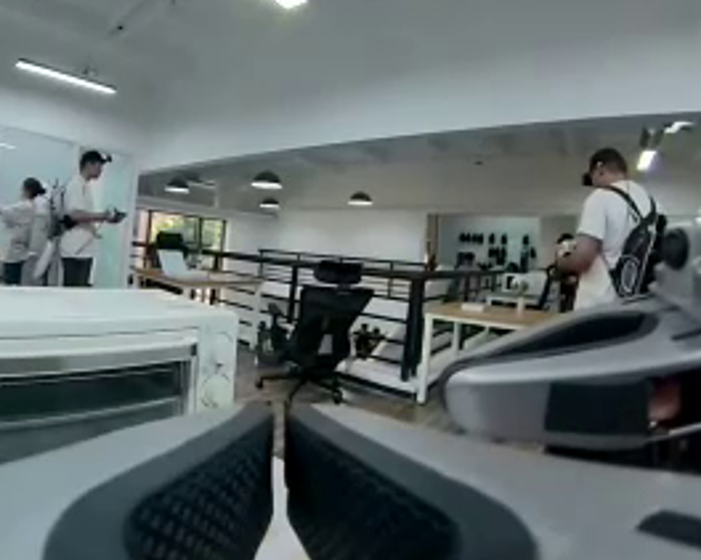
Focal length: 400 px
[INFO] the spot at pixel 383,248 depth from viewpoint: 5.30 metres
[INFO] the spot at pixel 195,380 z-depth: 0.56 metres
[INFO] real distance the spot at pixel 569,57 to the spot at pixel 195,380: 3.30 metres
